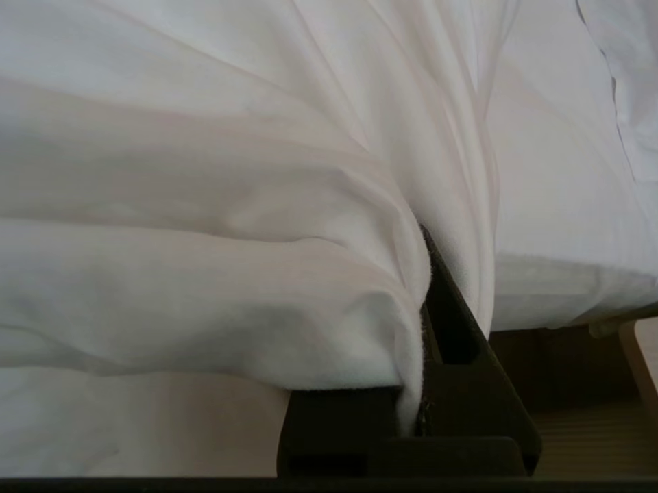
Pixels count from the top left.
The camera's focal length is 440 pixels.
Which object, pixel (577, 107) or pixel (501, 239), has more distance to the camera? pixel (577, 107)
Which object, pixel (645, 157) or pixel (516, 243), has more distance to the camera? pixel (645, 157)
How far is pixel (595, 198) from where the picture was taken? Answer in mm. 409
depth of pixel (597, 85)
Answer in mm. 468
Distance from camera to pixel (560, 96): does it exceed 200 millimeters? yep
